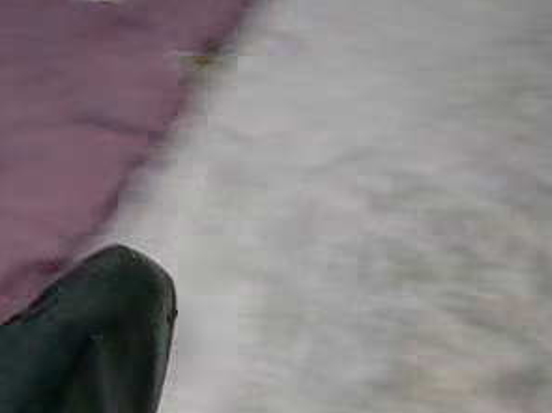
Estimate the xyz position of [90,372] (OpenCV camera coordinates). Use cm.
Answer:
(-1.8, 1.6, 7.4)

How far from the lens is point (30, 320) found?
78mm

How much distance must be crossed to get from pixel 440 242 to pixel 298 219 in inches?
5.47

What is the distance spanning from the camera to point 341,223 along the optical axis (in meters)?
0.727

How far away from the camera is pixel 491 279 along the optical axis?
2.104 feet

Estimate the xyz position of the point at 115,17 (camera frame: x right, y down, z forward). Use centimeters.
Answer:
(-22.0, -25.9, 110.2)

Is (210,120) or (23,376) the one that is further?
(210,120)

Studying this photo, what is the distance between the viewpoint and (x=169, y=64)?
0.975 metres

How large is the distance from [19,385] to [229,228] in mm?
668

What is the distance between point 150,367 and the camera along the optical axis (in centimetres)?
9.4

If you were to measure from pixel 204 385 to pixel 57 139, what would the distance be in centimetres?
40.0

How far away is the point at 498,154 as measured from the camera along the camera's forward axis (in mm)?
799

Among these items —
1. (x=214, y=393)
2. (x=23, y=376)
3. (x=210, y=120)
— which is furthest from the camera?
(x=210, y=120)

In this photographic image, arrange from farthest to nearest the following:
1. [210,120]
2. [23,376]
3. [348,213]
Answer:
[210,120]
[348,213]
[23,376]

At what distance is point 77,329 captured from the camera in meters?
0.076

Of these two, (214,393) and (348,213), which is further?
(348,213)

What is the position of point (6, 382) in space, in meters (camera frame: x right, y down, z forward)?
(-0.023, 0.015, 0.068)

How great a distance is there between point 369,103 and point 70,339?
2.790ft

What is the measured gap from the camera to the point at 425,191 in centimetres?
75.4

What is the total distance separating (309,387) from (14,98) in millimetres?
574

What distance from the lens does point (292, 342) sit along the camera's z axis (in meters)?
0.604

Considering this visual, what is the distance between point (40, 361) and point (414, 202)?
2.261 feet
